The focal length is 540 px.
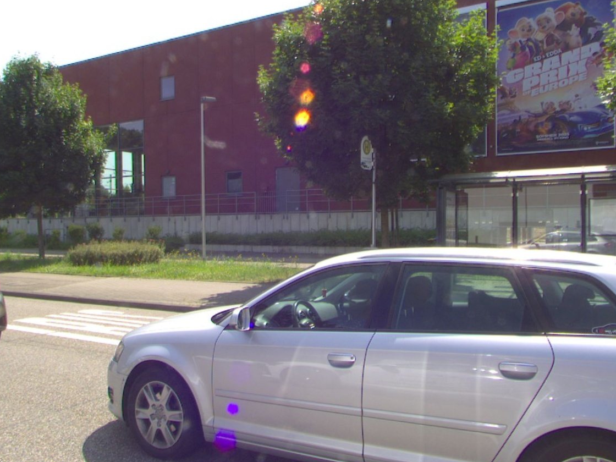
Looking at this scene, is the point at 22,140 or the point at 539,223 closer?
the point at 22,140

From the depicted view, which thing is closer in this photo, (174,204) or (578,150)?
(578,150)

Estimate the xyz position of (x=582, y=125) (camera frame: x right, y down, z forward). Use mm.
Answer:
(10880, -4061, 22501)

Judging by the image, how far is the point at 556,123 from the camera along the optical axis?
22.9 metres

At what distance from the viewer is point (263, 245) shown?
2608 cm

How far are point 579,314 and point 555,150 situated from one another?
72.7 feet

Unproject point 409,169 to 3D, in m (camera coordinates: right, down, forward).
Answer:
(2.47, -1.46, 13.54)

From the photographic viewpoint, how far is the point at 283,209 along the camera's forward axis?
2892 cm

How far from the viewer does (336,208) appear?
2741 cm

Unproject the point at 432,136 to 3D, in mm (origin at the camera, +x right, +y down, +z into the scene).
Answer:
(2688, -1978, 12007)

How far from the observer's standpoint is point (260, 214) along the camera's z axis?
2939 cm

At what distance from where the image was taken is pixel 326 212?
2578cm

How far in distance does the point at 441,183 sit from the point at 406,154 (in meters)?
1.49

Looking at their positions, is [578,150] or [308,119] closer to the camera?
[308,119]

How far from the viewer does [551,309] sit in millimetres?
2710

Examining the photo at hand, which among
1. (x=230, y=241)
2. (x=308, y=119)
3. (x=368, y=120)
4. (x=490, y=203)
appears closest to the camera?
(x=368, y=120)

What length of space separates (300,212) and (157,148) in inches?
460

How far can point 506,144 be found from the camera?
23.7 meters

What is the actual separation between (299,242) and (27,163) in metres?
12.1

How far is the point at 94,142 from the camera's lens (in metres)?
22.0

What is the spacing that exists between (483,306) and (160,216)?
28719mm

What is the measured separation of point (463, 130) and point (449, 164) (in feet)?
2.62

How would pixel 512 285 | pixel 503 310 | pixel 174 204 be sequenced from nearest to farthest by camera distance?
pixel 512 285 → pixel 503 310 → pixel 174 204
